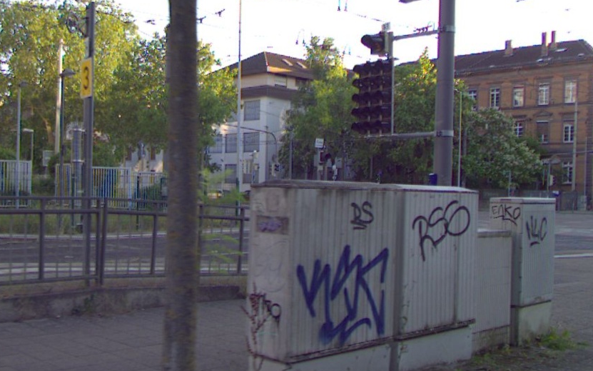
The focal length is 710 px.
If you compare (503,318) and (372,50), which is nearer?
(503,318)

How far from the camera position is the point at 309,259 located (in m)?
4.58

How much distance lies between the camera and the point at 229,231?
3.37 metres

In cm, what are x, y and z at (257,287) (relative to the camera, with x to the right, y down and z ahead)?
(-26, 64, 460)

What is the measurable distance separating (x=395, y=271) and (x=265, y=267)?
1.14 meters

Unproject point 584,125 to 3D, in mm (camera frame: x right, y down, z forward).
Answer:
(29757, -6015, 82131)

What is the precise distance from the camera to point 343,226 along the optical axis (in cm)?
479

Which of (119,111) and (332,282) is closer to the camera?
(332,282)

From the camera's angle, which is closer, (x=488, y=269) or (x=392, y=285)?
(x=392, y=285)

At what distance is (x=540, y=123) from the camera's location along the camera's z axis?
84.9 meters

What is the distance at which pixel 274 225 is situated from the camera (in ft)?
15.0

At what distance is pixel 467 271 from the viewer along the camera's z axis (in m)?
6.09

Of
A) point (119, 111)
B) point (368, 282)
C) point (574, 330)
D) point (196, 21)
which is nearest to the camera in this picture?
point (196, 21)

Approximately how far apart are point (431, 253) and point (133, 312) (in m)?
3.34

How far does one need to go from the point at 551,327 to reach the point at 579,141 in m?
74.7

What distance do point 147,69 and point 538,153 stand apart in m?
36.3

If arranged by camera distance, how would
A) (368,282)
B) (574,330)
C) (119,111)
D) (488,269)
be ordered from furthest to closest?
(119,111)
(574,330)
(488,269)
(368,282)

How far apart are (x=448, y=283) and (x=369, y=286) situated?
1.09 meters

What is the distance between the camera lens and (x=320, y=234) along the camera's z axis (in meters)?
4.62

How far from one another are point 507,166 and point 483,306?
205ft

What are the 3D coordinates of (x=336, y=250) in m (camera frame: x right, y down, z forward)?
(0.24, 0.41, 4.76)

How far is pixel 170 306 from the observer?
786 centimetres

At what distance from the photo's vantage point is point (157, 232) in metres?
8.02
